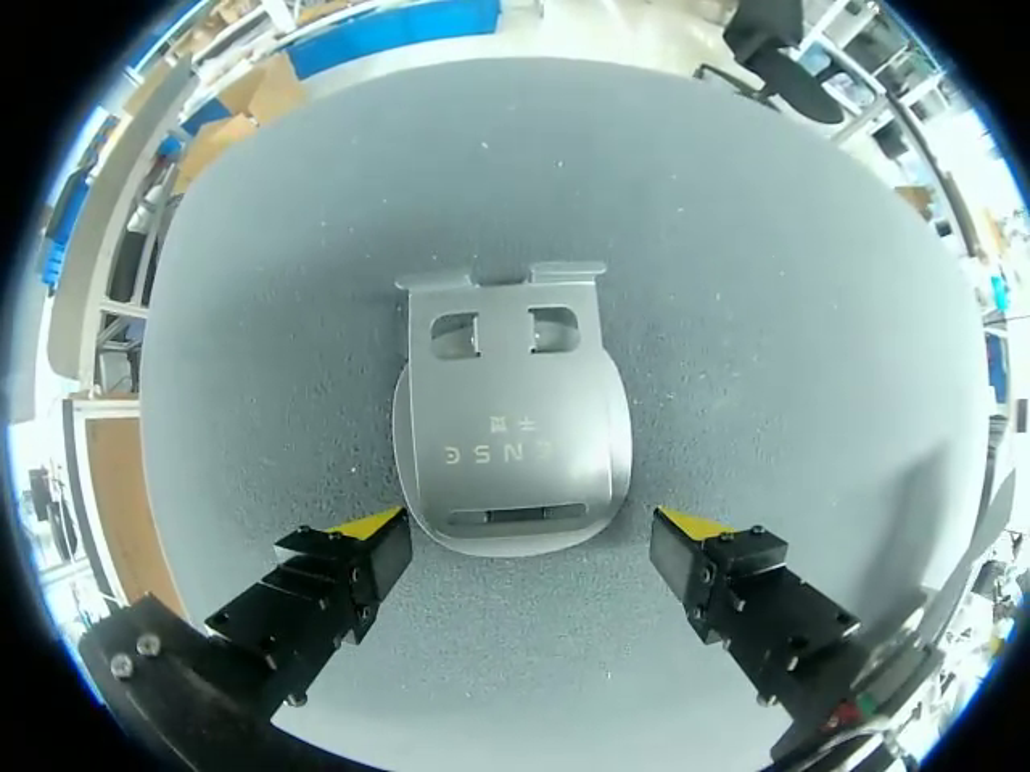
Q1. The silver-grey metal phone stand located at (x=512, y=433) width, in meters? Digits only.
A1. 0.085

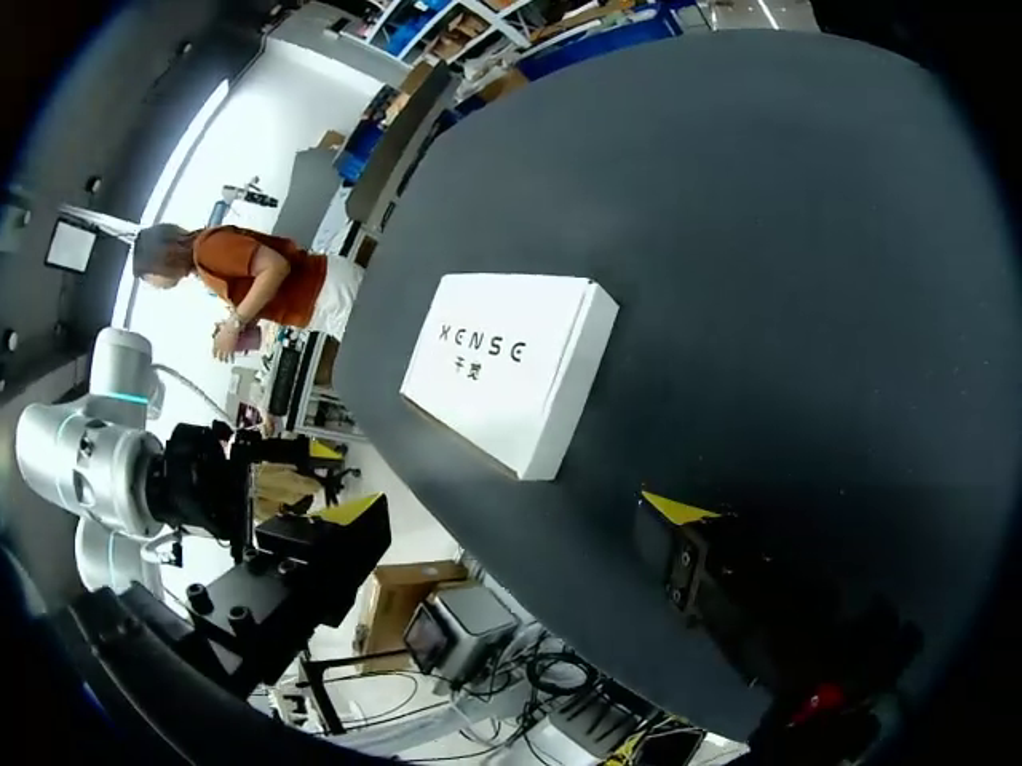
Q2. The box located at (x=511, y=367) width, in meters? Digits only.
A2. 0.135

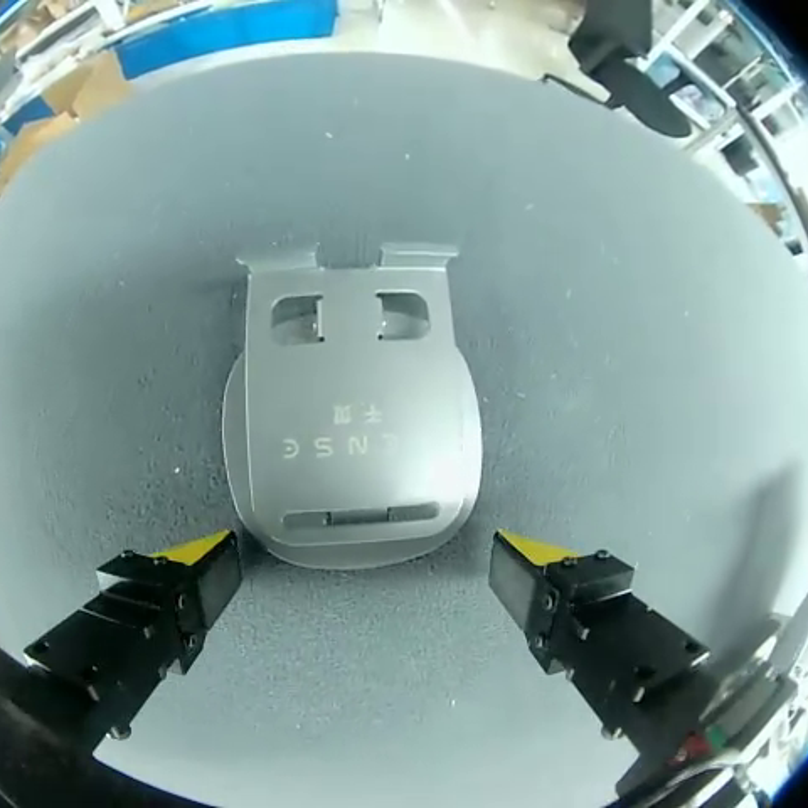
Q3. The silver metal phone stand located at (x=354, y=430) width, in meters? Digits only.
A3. 0.085

